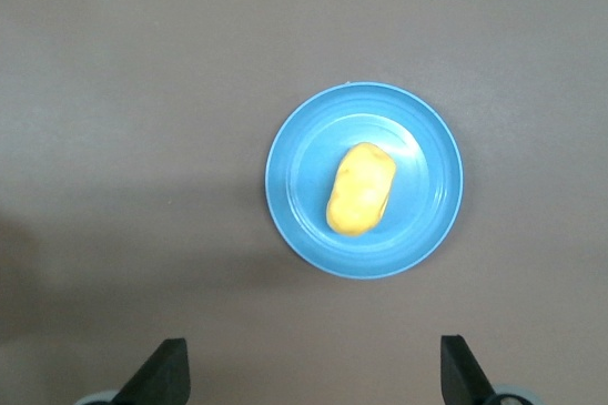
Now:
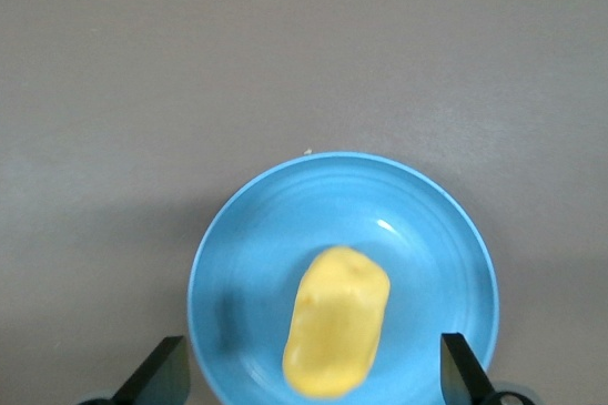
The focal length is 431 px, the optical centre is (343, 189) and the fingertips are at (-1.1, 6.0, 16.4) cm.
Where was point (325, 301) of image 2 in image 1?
[357, 171]
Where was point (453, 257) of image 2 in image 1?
[437, 157]
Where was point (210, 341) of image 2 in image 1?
[278, 201]
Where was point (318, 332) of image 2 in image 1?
[351, 190]
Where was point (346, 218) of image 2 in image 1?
[370, 127]
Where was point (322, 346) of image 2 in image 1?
[353, 199]
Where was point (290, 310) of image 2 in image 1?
[331, 182]
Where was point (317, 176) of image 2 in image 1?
[353, 99]
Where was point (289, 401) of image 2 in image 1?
[325, 244]
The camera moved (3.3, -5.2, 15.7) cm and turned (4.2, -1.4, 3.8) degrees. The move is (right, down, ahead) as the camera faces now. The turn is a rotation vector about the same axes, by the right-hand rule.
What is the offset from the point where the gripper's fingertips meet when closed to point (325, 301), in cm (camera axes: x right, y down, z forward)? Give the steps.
Match in image 1: (357, 171)
Lens distortion: small
Corrected for the turn = (357, 171) rotated by (-4.2, 1.4, -3.8) degrees = (367, 201)
Parallax in y = 201 - 301 = -100 px
Pixels from centre = 201 - 189 = 12 px
Depth = (focal length × move down - pixels from centre × move ahead) / parallax = (431 × (-5.2) - 12 × 15.7) / (-100) = (-2241.2 - 188.4) / (-100) = -2429.6 / (-100) = 24.3 cm
Right of the camera = (x - centre x) × depth / focal length = (325 - 343) × 24.3 / 431 = -1.0 cm
Down from the camera = (y - centre y) × depth / focal length = (301 - 189) × 24.3 / 431 = 6.3 cm
From the fingertips = (right, down, depth) - fingertips = (-1.0, 6.3, 24.3) - (-1.1, 6.0, 16.4) = (0.1, 0.3, 7.9) cm
If I closed now, would that point be between the fingertips? no
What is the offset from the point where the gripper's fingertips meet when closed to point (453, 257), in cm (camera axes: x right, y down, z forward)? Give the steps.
Match in image 1: (437, 157)
Lens distortion: small
Corrected for the turn = (437, 157) rotated by (-4.2, 1.4, -3.8) degrees = (446, 182)
Parallax in y = 182 - 257 = -75 px
Pixels from centre = 182 - 189 = -7 px
Depth = (focal length × move down - pixels from centre × move ahead) / parallax = (431 × (-5.2) - (-7) × 15.7) / (-75) = (-2241.2 - (-109.9)) / (-75) = -2131.3 / (-75) = 28.4 cm
Right of the camera = (x - centre x) × depth / focal length = (453 - 343) × 28.4 / 431 = 7.2 cm
Down from the camera = (y - centre y) × depth / focal length = (257 - 189) × 28.4 / 431 = 4.5 cm
From the fingertips = (right, down, depth) - fingertips = (7.2, 4.5, 28.4) - (-1.1, 6.0, 16.4) = (8.3, -1.5, 12.0) cm
If I closed now, would that point be between the fingertips? no
